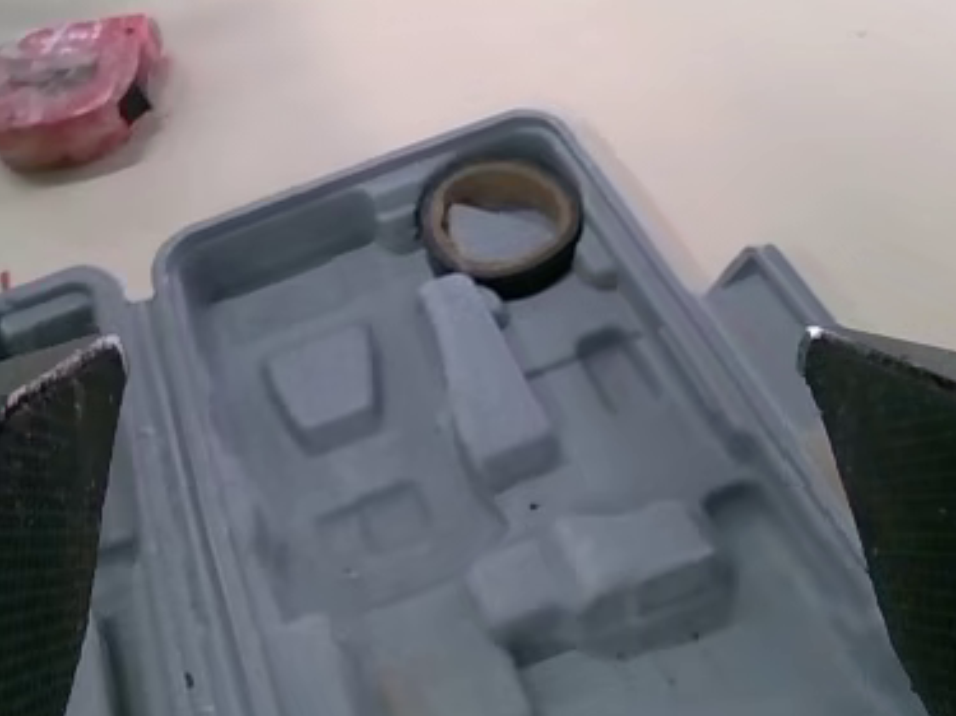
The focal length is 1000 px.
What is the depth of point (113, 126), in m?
0.32
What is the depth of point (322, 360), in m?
0.25
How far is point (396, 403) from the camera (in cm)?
24.0
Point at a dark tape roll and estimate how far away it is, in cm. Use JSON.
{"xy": [483, 182], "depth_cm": 27.3}
